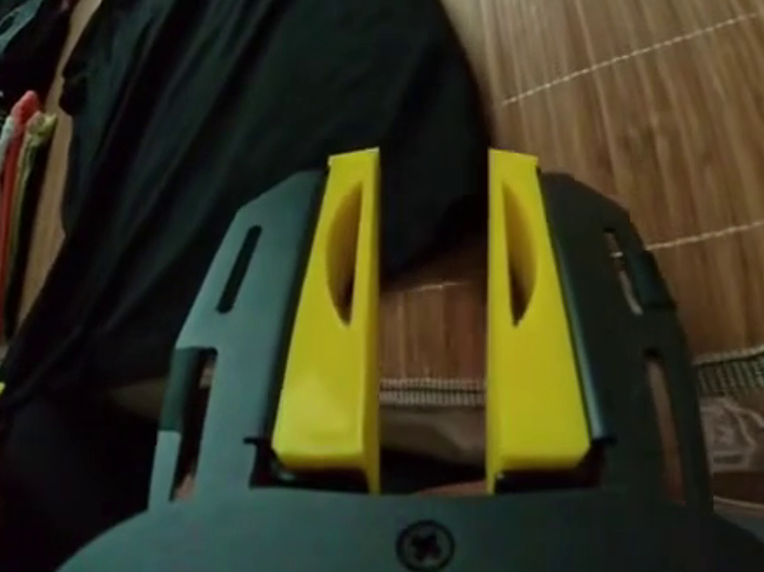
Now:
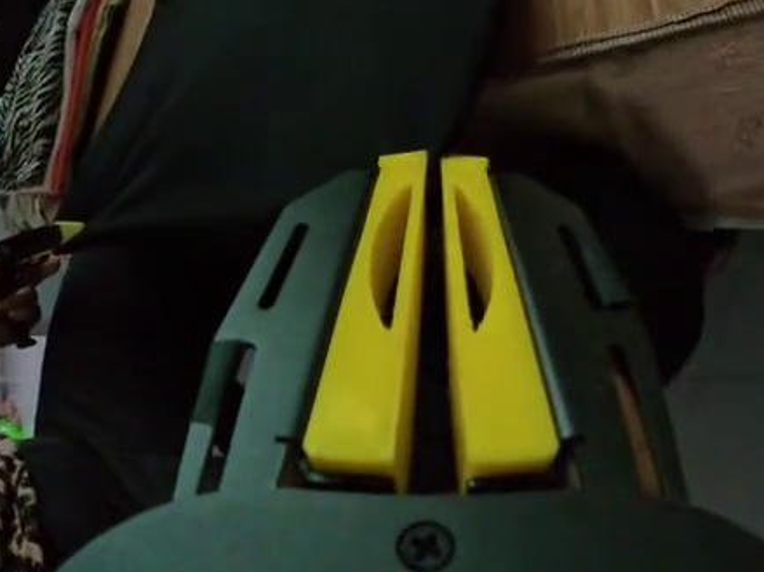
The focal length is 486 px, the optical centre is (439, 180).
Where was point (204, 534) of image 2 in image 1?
on the gripper
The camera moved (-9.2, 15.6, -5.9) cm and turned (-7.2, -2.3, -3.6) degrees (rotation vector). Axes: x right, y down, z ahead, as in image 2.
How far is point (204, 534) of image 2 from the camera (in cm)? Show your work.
Match in image 1: it moves with the camera, so can't triangulate
Depth by eye ~ 4.5 cm
